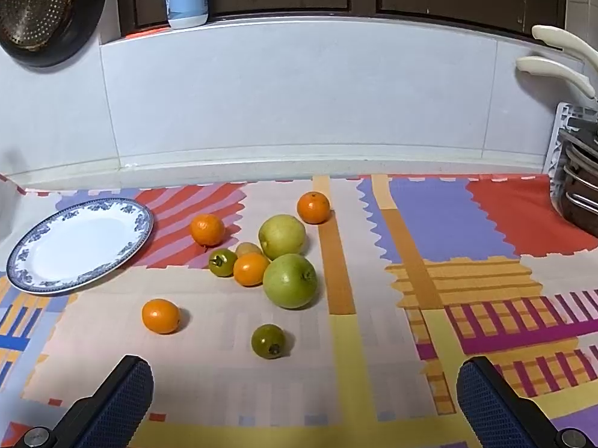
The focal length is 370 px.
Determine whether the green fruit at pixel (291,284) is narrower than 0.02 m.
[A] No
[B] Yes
A
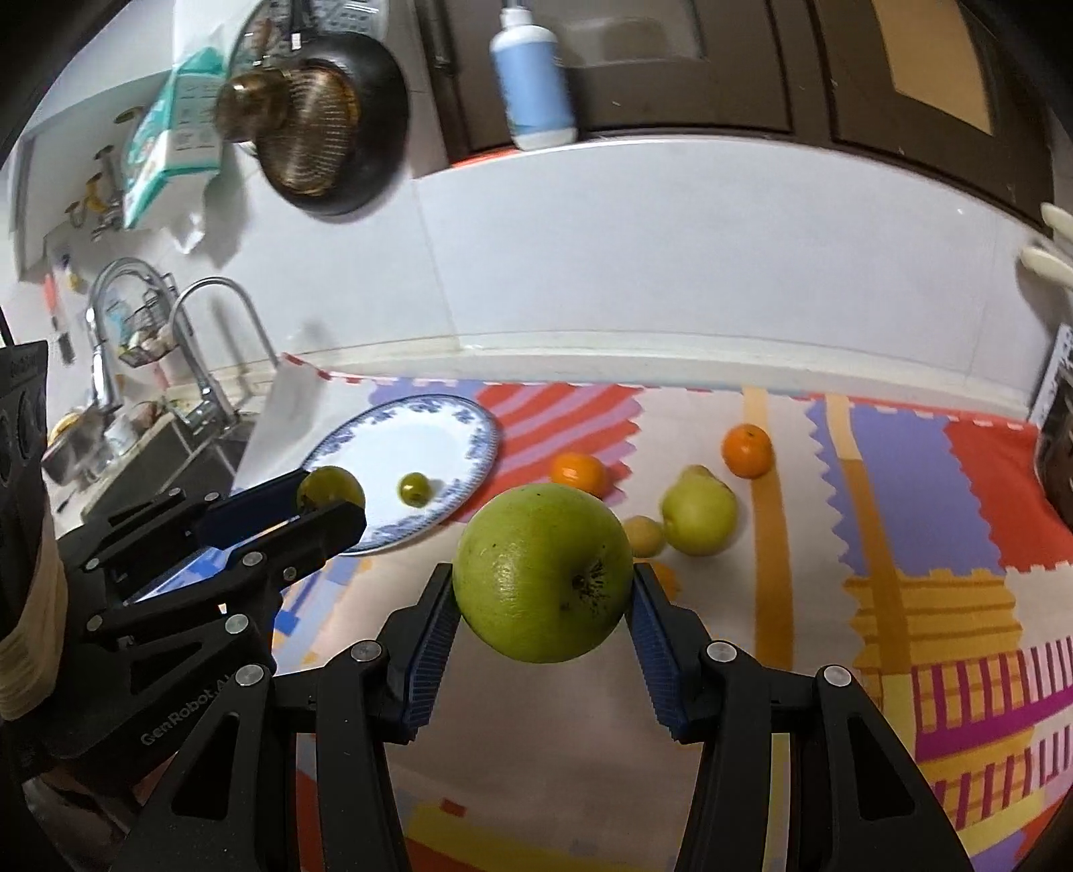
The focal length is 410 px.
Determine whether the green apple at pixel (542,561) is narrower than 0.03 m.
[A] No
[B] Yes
A
